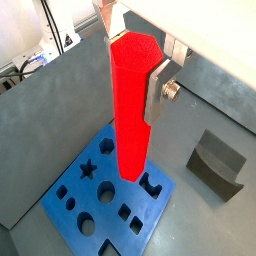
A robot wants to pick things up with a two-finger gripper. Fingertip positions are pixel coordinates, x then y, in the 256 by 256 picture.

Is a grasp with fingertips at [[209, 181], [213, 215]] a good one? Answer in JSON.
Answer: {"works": false, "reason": "misses"}

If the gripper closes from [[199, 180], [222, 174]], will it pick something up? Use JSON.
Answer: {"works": true}

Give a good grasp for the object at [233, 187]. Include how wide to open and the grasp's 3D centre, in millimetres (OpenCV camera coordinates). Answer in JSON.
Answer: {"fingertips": [[211, 164], [213, 194]], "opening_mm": 63, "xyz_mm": [228, 97, 404]}

